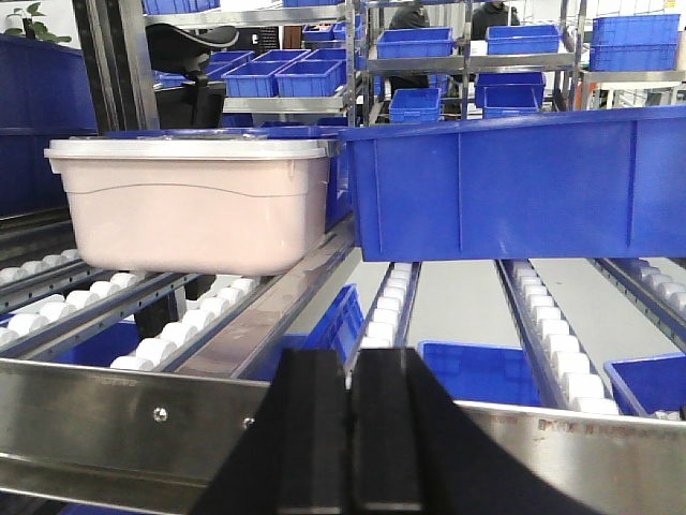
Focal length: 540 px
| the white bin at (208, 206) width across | 156 millimetres. |
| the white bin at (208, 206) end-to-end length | 295 millimetres. |
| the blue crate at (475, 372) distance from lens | 1536 millimetres. |
